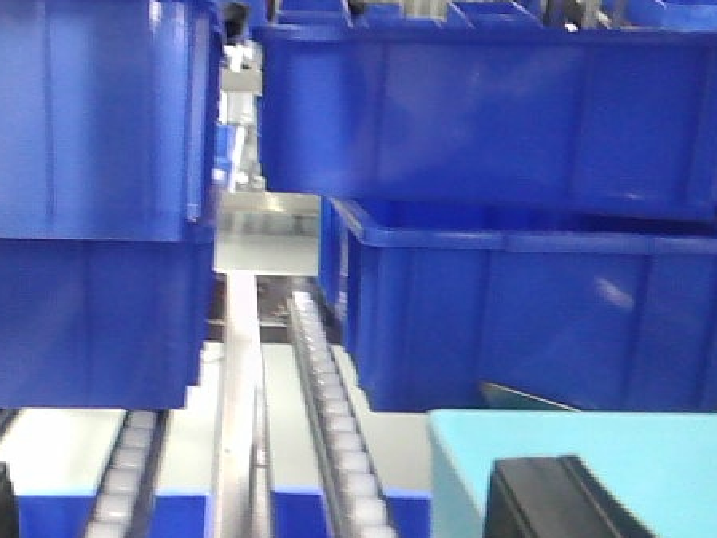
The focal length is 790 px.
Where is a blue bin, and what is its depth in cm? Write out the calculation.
Position in the image: (380, 112)
Edges: (508, 202), (514, 27)
Size in pixels = sqrt((514 - 508)**2 + (202 - 27)**2) = 175 px
True size ~ 16.4 cm
Distance from the camera = focal length * true size / size in pixels = 790 * 16.4 / 175 = 74.0 cm
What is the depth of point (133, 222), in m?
0.56
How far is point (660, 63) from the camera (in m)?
0.71
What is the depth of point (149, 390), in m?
0.68
